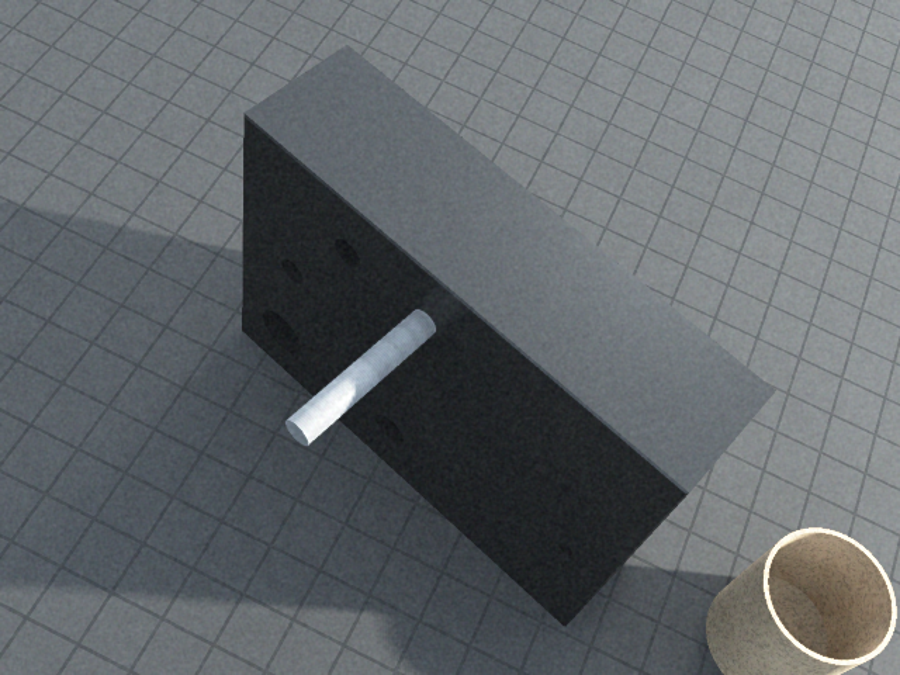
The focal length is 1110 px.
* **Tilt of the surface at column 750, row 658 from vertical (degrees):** 1
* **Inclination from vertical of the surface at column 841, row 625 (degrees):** 1
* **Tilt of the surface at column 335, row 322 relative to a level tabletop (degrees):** 90
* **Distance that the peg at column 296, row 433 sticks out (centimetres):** 4
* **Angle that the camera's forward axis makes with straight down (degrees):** 32
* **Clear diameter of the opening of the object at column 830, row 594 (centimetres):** 3
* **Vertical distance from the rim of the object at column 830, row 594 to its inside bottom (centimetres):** 4
